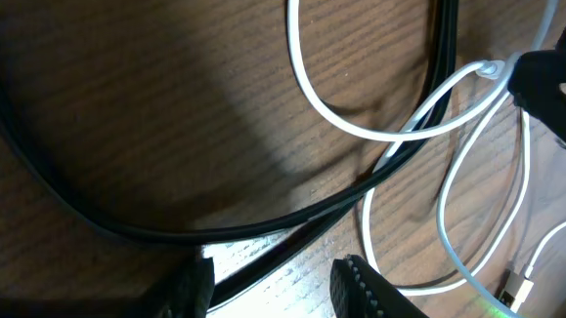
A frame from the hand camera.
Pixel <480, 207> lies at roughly 17.0 cm from the camera.
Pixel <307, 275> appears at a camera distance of 12.0 cm.
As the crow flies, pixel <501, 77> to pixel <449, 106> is 2.1 cm.
